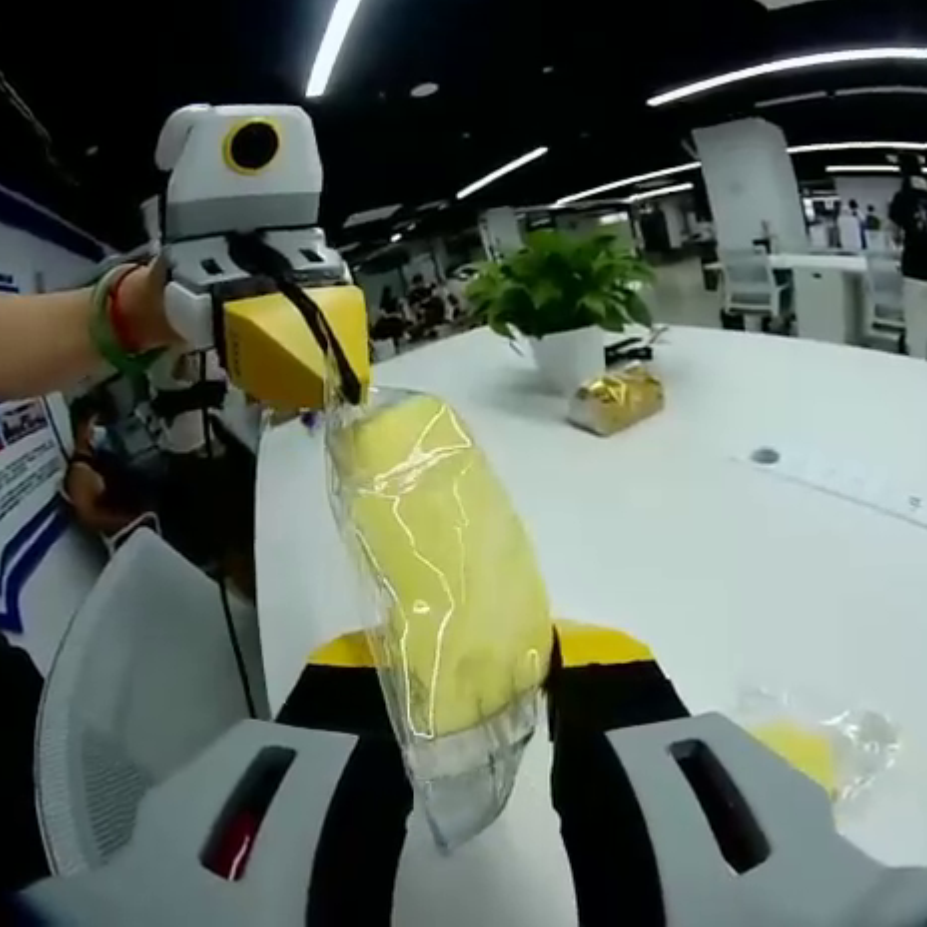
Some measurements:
Which side of the yellow rectangular silicone block located at <444, 636> needs a block so the gold-wrapped package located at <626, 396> can't slide sideways into it, left or right, from the camera's view?
right
From the middle of the image, which direction, right or left, should a sideways sweep go so that it reaches the border having never met the gold-wrapped package?
left
Starting at the camera, which would the arm touch after the shorter straight move, the gold-wrapped package or the yellow rectangular silicone block located at <444, 636>?
the yellow rectangular silicone block
A rangefinder aimed at the potted plant accidentally measured the yellow rectangular silicone block located at <444, 636> instead. Is the resulting reading for the potted plant too low or too high?
too low
